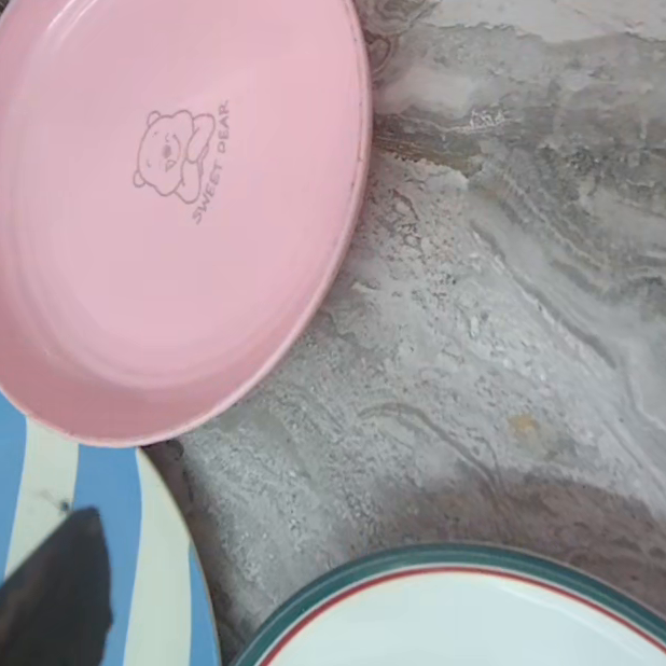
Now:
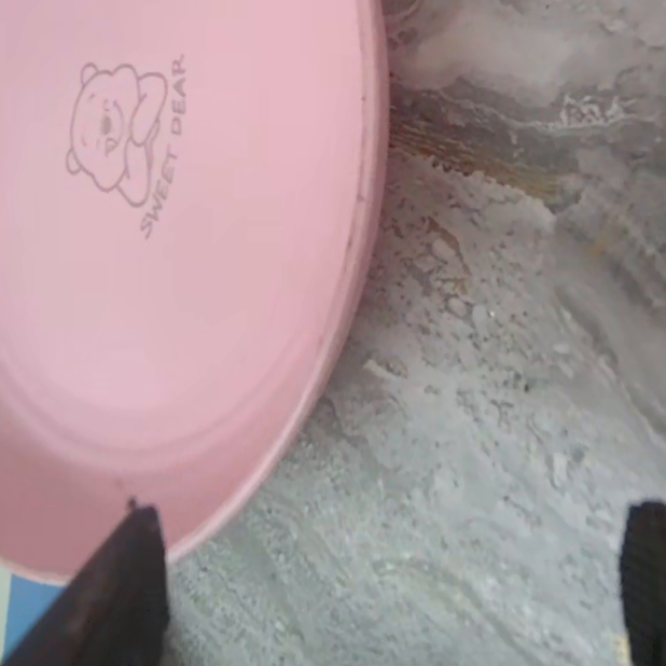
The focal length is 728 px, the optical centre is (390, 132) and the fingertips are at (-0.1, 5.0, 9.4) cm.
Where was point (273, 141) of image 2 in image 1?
[293, 149]
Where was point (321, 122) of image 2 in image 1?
[327, 133]
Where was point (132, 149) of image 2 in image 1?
[187, 165]
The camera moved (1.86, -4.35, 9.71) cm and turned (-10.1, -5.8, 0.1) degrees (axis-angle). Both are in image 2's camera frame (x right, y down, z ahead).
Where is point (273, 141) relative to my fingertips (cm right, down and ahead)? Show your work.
In image 1: (293, 149)
Lens distortion: small
Without the rotation = (293, 149) rotated by (10.1, 5.8, -0.1) degrees = (367, 20)
Shift in y = 20 - 141 = -121 px
Pixels from centre = 20 - 132 = -112 px
Depth = (focal length · move down - pixels from centre · move ahead) / shift = (728 · (-4.35) - (-112) · 9.71) / (-121) = (-3166.8 - (-1087.52)) / (-121) = -2079.28 / (-121) = 17.2 cm
Right of the camera = (x - centre x) · depth / focal length = (273 - 390) · 17.2 / 728 = -2.8 cm
Down from the camera = (y - centre y) · depth / focal length = (141 - 132) · 17.2 / 728 = 0.2 cm
Offset = (right, down, depth) - fingertips = (-2.8, 0.2, 17.2) - (-0.1, 5.0, 9.4) = (-2.7, -4.8, 7.8) cm
Between the fingers? no
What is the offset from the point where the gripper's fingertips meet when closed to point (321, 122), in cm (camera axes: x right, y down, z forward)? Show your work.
In image 1: (327, 133)
Lens distortion: small
Without the rotation = (327, 133) rotated by (10.1, 5.8, -0.1) degrees = (401, 4)
Shift in y = 4 - 122 = -118 px
Pixels from centre = 4 - 132 = -128 px
Depth = (focal length · move down - pixels from centre · move ahead) / shift = (728 · (-4.35) - (-128) · 9.71) / (-118) = (-3166.8 - (-1242.88)) / (-118) = -1923.92 / (-118) = 16.3 cm
Right of the camera = (x - centre x) · depth / focal length = (321 - 390) · 16.3 / 728 = -1.5 cm
Down from the camera = (y - centre y) · depth / focal length = (122 - 132) · 16.3 / 728 = -0.2 cm
Offset = (right, down, depth) - fingertips = (-1.5, -0.2, 16.3) - (-0.1, 5.0, 9.4) = (-1.4, -5.2, 6.9) cm
Between the fingers? no
